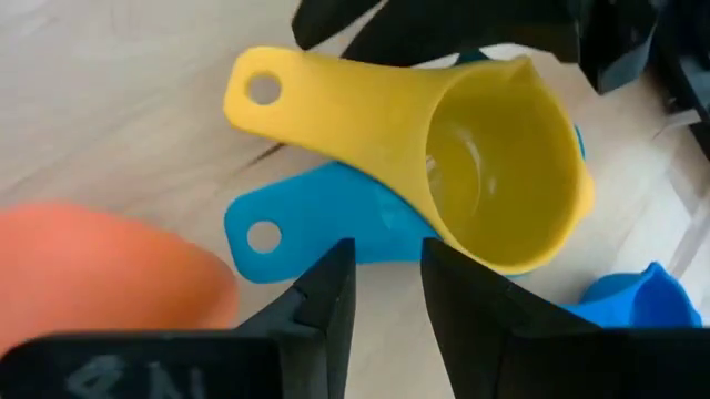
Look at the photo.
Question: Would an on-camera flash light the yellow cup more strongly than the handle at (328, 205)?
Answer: no

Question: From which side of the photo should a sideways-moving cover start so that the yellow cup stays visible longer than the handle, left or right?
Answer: left

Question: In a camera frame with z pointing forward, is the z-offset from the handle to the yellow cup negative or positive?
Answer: positive

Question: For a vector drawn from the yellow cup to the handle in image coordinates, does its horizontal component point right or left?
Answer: left

